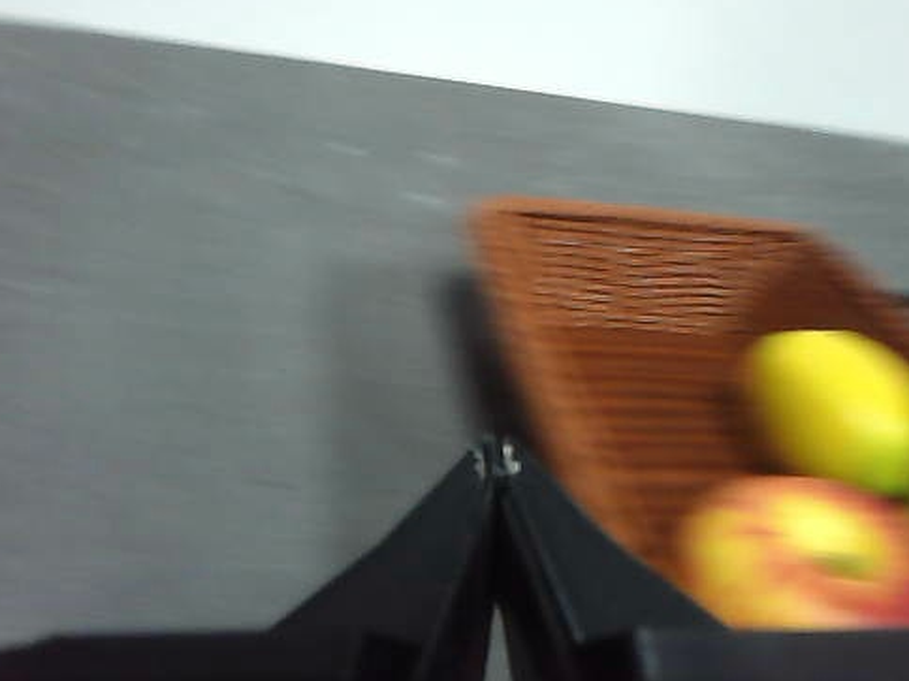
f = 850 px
finger alignment to the red apple ... right: 0.07 metres and down: 0.06 metres
the red apple forward separation from the fingertips along the approach axis ... 0.06 metres
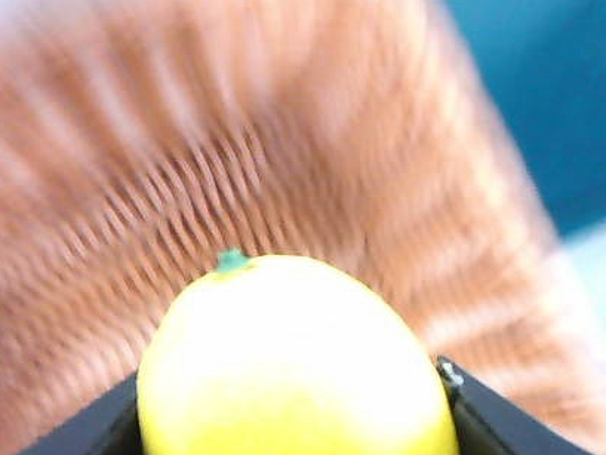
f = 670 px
finger alignment to the brown wicker basket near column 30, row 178 ... left: 0.09 metres and up: 0.01 metres
the brown wicker basket forward separation from the fingertips along the approach axis ... 0.11 metres
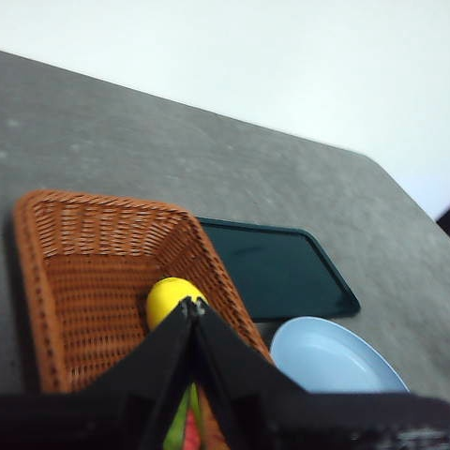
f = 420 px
finger alignment to the light-blue plate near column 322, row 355 ... right: 0.15 metres and down: 0.25 metres
the brown wicker basket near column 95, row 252 forward separation from the fingertips along the approach axis ... 0.29 metres
